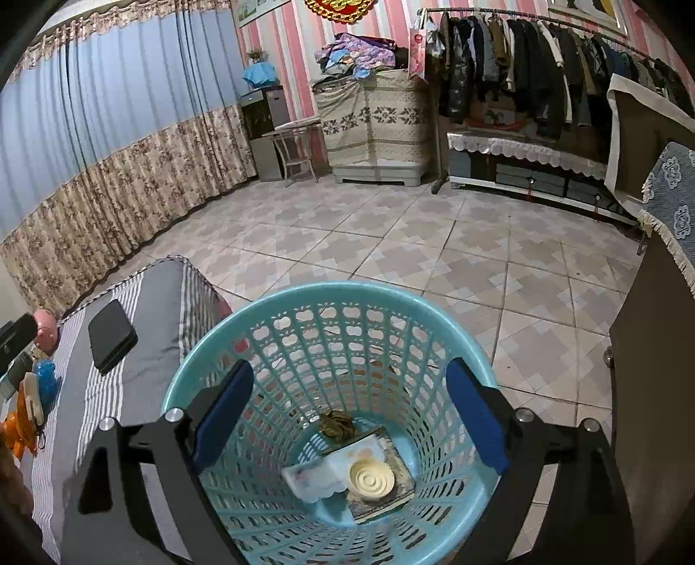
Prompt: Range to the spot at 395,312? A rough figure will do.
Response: 23 centimetres

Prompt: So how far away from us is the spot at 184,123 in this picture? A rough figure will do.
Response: 188 centimetres

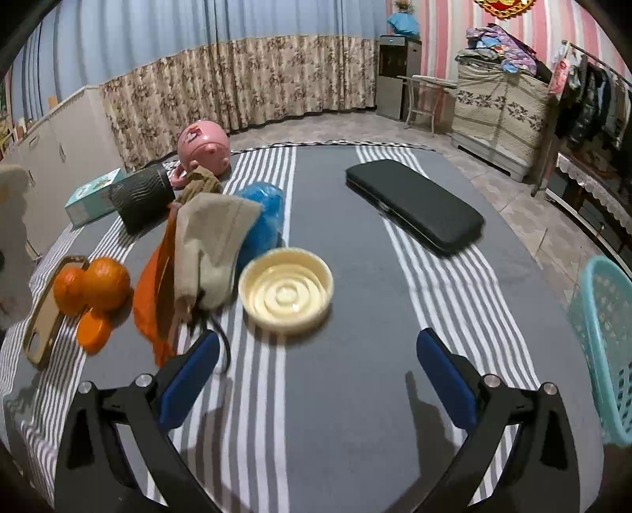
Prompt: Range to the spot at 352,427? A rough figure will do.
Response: 10 centimetres

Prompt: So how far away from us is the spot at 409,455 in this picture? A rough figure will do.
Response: 9 centimetres

